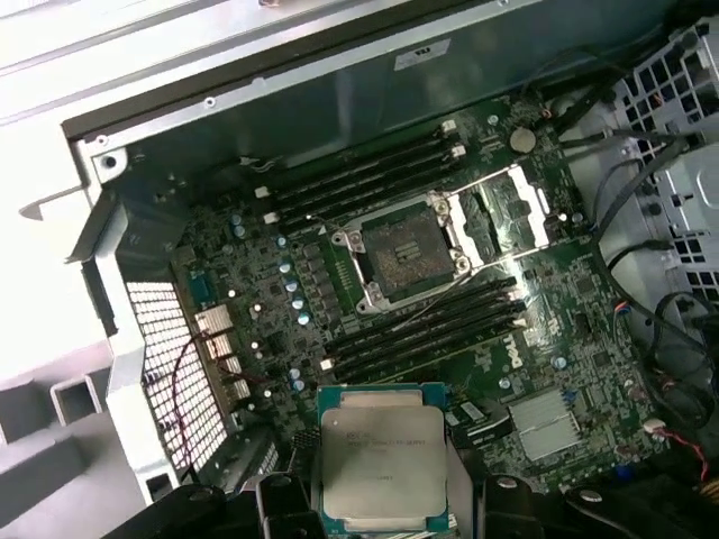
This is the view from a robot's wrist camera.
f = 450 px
Question: What distance is there between the socket located at (407,248) and the shiny plate located at (506,213)? (in millimetres)
Answer: approx. 82 millimeters

Question: Next, the distance between the spot at pixel (198,113) and the spot at pixel (578,101). (in millimetres)
Answer: approx. 308 millimeters

Question: Which is the more distant of the spot at pixel (63,177) and the spot at pixel (90,61)?
Answer: the spot at pixel (90,61)

